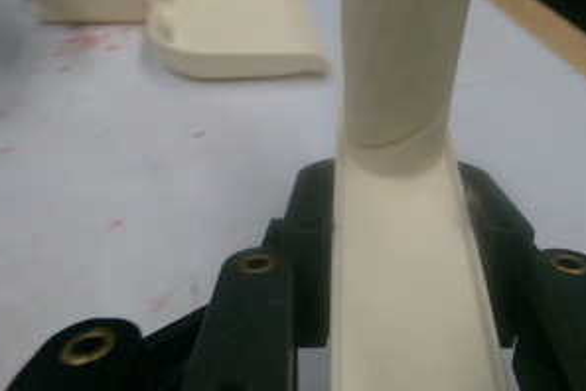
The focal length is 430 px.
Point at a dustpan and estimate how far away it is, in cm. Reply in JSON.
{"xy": [219, 10], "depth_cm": 31.0}
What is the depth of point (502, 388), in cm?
6.6
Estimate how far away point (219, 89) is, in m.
0.25
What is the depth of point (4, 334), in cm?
14.0
